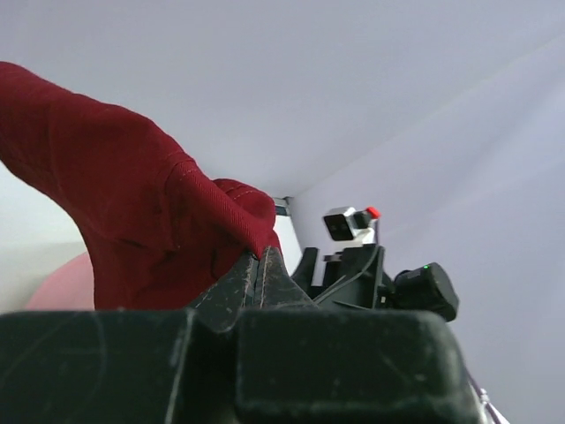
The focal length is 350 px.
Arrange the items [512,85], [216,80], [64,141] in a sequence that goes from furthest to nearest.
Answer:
[512,85] → [216,80] → [64,141]

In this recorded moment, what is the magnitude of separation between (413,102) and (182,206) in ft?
2.665

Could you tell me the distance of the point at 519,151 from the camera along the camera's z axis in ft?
2.508

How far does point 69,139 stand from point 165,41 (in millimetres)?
390

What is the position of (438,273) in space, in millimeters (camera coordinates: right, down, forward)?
(204, 73, 433)

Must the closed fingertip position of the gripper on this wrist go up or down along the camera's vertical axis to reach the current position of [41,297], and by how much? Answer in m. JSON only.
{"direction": "down", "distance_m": 0.100}

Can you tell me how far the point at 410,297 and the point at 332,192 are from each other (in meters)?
0.662

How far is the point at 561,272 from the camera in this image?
693 mm

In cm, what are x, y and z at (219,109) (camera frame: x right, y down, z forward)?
(-11.0, -20.4, 67.2)

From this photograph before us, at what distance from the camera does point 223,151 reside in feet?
2.655

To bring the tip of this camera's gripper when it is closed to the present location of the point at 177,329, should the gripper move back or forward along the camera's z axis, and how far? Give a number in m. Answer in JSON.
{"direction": "back", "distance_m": 0.111}

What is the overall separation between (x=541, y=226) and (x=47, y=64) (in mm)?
945

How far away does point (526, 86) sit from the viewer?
0.769m

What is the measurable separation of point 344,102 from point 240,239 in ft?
2.279

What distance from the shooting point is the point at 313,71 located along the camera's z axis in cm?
65.0

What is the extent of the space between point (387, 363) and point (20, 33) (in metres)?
0.574

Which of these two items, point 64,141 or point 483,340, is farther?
point 483,340

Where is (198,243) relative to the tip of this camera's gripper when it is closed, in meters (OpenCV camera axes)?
(-0.033, -0.003, 0.021)

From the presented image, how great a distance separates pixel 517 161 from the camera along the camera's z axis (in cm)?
76.5

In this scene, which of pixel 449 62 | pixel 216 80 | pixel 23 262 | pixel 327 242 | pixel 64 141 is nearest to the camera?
pixel 64 141

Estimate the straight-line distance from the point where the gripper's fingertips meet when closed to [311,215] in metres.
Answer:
0.973

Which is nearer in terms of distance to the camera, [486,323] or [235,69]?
[235,69]

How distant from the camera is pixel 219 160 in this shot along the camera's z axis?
840 millimetres

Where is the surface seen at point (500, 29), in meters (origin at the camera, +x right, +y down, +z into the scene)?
(0.449, -0.371, 0.684)

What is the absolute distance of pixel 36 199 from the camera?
1.874 feet

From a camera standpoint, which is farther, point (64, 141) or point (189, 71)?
point (189, 71)

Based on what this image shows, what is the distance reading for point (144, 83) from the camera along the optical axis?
0.561 m
